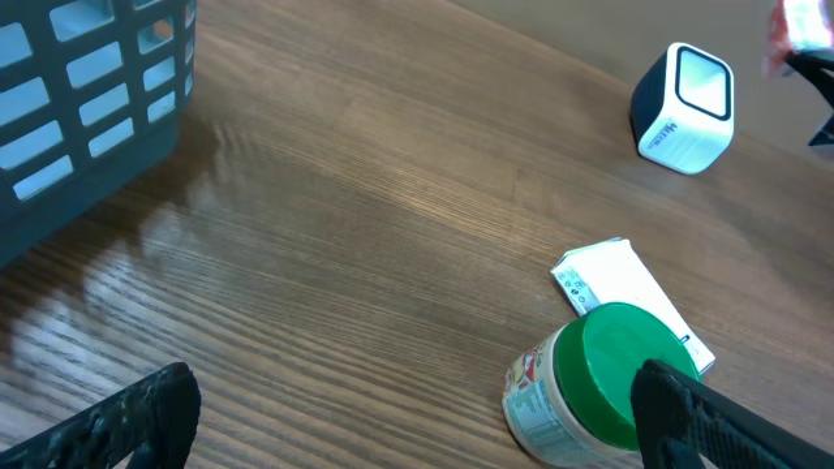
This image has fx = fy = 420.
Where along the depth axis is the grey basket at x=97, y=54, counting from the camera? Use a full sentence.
The z-distance from the camera to the grey basket is 174 mm.
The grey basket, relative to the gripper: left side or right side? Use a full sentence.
For alignment with the grey basket, the direction of travel is left.
